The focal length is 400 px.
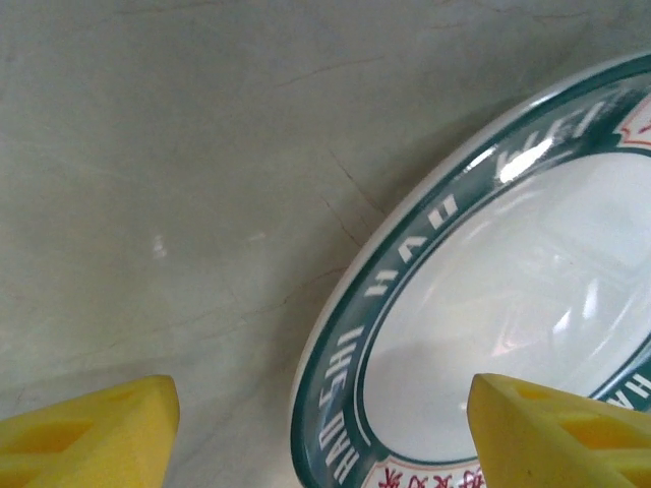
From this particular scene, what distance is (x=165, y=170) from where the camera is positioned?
79mm

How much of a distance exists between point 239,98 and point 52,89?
0.103 ft

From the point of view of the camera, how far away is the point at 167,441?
0.09m

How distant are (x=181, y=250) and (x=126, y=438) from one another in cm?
3.8

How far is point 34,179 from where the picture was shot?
72 mm

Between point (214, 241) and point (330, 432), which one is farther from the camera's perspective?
point (330, 432)

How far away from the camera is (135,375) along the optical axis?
0.332 feet

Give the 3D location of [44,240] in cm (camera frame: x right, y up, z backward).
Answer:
(-5.4, 0.1, -7.8)

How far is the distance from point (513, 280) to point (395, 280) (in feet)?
0.17

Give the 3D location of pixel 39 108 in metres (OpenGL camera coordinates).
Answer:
(-0.048, 0.023, -0.067)

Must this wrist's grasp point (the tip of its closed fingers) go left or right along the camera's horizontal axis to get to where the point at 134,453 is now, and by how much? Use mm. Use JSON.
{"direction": "left", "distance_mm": 35}

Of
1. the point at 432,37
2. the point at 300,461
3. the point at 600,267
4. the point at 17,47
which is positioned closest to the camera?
the point at 17,47

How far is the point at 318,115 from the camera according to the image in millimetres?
84

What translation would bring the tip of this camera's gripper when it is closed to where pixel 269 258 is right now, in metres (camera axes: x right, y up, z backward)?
(-0.013, 0.032, -0.004)

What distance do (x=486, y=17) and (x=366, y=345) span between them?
0.277 feet

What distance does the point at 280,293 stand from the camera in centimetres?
10.3

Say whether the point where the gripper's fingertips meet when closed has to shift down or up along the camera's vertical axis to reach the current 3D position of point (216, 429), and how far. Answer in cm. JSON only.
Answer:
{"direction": "down", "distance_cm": 2.1}

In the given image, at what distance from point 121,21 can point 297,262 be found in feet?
0.20

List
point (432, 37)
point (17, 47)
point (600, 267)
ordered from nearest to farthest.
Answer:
point (17, 47) → point (432, 37) → point (600, 267)

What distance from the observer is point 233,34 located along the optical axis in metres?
0.07

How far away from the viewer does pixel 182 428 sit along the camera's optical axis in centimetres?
11.6

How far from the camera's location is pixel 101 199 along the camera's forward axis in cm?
7.8

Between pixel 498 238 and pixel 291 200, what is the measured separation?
2.51 inches

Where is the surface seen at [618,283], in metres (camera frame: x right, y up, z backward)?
(0.114, -0.014, -0.150)

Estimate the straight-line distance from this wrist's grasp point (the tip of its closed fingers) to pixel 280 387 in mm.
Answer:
32

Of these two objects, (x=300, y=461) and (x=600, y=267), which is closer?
(x=300, y=461)

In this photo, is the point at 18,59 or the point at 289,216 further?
the point at 289,216
